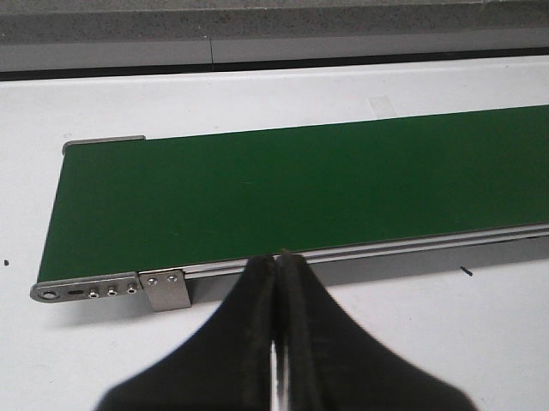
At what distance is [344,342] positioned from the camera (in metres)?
0.073

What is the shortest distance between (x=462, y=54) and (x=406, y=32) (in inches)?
4.66

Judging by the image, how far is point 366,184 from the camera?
395mm

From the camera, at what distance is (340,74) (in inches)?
24.20

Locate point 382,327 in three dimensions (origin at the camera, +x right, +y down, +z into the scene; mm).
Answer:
(96, 126, 379)

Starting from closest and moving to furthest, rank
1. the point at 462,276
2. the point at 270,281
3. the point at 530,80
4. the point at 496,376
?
the point at 270,281 < the point at 496,376 < the point at 462,276 < the point at 530,80

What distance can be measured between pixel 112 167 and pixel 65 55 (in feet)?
0.856

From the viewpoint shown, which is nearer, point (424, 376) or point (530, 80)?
point (424, 376)

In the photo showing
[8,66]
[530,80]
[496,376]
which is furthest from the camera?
[530,80]

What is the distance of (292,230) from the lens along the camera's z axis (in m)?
0.359

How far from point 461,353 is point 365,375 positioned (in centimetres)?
35.7

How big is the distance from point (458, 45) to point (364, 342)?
2.190 ft

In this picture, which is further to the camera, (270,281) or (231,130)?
(231,130)

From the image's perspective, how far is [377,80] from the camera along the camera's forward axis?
609 millimetres

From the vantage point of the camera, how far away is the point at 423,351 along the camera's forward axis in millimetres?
367

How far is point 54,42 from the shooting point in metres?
0.544

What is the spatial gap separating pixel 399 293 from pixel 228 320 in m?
0.351

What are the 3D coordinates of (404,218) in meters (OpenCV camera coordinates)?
(0.114, 0.028, 0.371)

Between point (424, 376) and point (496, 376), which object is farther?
point (496, 376)

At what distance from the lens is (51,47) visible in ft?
1.809

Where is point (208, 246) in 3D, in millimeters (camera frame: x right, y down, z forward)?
(-55, 49, 346)

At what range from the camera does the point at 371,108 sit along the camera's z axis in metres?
0.570

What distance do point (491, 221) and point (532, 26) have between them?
409 mm
